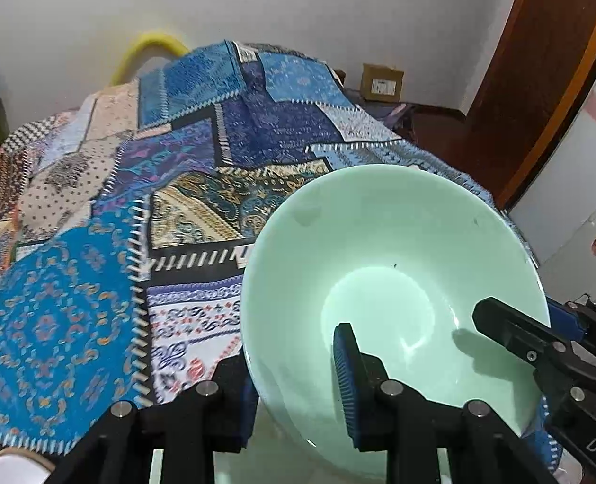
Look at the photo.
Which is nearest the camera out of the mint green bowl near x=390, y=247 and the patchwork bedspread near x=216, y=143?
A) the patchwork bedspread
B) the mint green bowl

B) the mint green bowl

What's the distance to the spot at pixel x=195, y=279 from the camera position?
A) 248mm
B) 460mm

A) 248mm

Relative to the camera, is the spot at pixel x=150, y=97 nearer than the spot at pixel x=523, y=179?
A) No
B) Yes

B) Yes

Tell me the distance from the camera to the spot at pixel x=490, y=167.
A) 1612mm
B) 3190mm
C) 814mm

A) 1612mm

